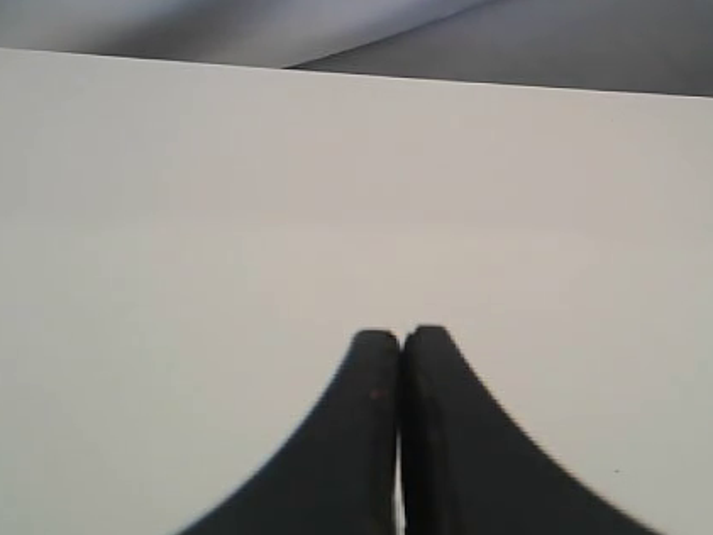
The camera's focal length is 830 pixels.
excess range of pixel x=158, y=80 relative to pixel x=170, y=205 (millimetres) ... 134
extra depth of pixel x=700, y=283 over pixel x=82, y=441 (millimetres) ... 111
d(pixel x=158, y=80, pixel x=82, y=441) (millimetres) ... 349
